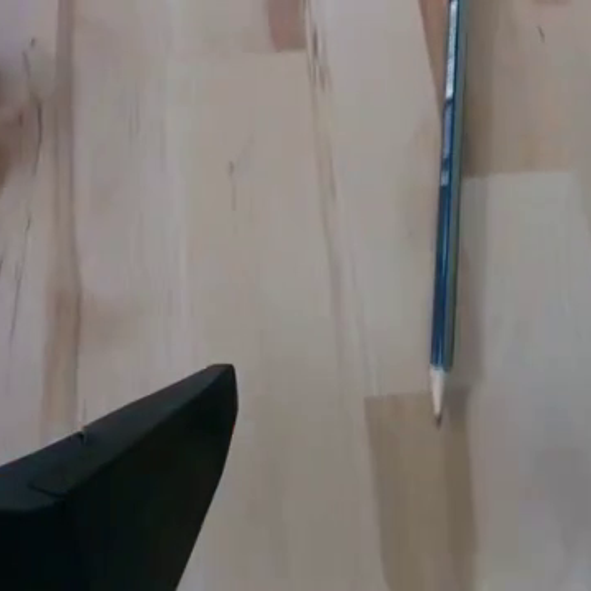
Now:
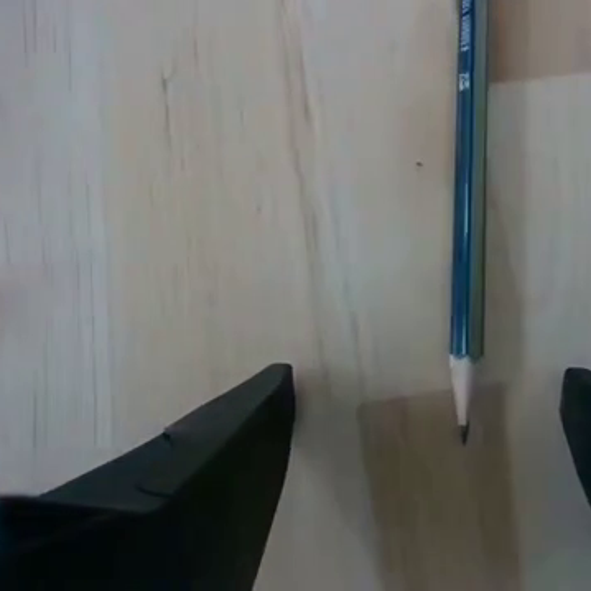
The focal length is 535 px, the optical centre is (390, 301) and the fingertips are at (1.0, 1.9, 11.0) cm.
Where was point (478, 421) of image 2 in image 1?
[449, 414]
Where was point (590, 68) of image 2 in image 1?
[533, 168]
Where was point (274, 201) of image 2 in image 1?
[308, 256]
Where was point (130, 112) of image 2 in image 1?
[207, 188]
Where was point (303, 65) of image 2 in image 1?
[331, 158]
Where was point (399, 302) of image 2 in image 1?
[395, 328]
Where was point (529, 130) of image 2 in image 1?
[489, 212]
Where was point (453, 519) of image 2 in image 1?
[430, 481]
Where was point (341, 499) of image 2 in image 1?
[351, 465]
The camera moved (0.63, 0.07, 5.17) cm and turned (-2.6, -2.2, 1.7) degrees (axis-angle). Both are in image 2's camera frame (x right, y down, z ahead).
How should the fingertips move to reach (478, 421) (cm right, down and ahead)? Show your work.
In image 1: (449, 414)
Lens distortion: small
Without the rotation = (449, 414) rotated by (2.6, 2.2, -1.7) degrees = (472, 387)
Disparity in y = 387 - 421 = -34 px
Pixels from centre = 387 - 301 = 86 px
Depth = (focal length × move down - pixels from centre × move ahead) / disparity = (535 × 0.07 - 86 × 5.17) / (-34) = (37.45 - 444.62) / (-34) = -407.17 / (-34) = 12.0 cm
Right of the camera = (x - centre x) × depth / focal length = (478 - 390) × 12.0 / 535 = 2.0 cm
Down from the camera = (y - centre y) × depth / focal length = (421 - 301) × 12.0 / 535 = 2.7 cm
From the fingertips = (right, down, depth) - fingertips = (2.0, 2.7, 12.0) - (1.0, 1.9, 11.0) = (1.0, 0.8, 1.0) cm
Would closing now pinch that exact spot? maybe
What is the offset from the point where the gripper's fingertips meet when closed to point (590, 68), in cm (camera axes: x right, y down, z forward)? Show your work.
In image 1: (533, 168)
Lens distortion: small
Without the rotation = (533, 168) rotated by (2.6, 2.2, -1.7) degrees = (553, 136)
Disparity in y = 136 - 68 = 68 px
Pixels from centre = 136 - 301 = -165 px
Depth = (focal length × move down - pixels from centre × move ahead) / disparity = (535 × 0.07 - (-165) × 5.17) / 68 = (37.45 - (-853.05)) / 68 = 890.5 / 68 = 13.1 cm
Right of the camera = (x - centre x) × depth / focal length = (590 - 390) × 13.1 / 535 = 4.9 cm
Down from the camera = (y - centre y) × depth / focal length = (68 - 301) × 13.1 / 535 = -5.7 cm
From the fingertips = (right, down, depth) - fingertips = (4.9, -5.7, 13.1) - (1.0, 1.9, 11.0) = (3.9, -7.6, 2.1) cm
Would closing now pinch that exact spot? no
